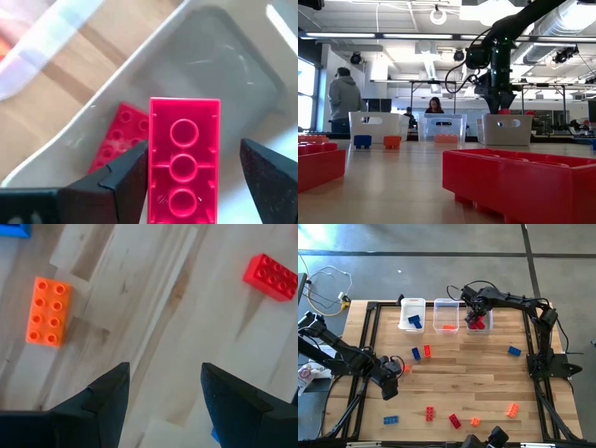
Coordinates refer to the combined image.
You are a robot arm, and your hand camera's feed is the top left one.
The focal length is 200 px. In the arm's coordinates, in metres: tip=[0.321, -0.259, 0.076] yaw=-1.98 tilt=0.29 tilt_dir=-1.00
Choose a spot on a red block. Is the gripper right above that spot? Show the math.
Red block: pixel (184, 158)
Spot straight below the gripper: (198, 146)
Offset right in the picture ≈ -0.011 m
Offset up in the picture ≈ 0.000 m
Picture right, in the arm's axes = (cos(yaw), sin(yaw)) = (cos(-1.98), sin(-1.98)) = (-0.398, -0.917)
Picture up, in the arm's axes = (-sin(yaw), cos(yaw)) = (0.917, -0.398)
Move = offset right · picture right + offset up · picture up = -0.011 · (-0.398, -0.917) + 0.000 · (0.917, -0.398) = (0.004, 0.010) m
New position = tip + move = (0.321, -0.259) + (0.004, 0.010) = (0.325, -0.249) m
Distance to move = √(0.004² + 0.010²) = 0.011 m
Lined up (within 0.02 m)? 0.011 < 0.02, so yes
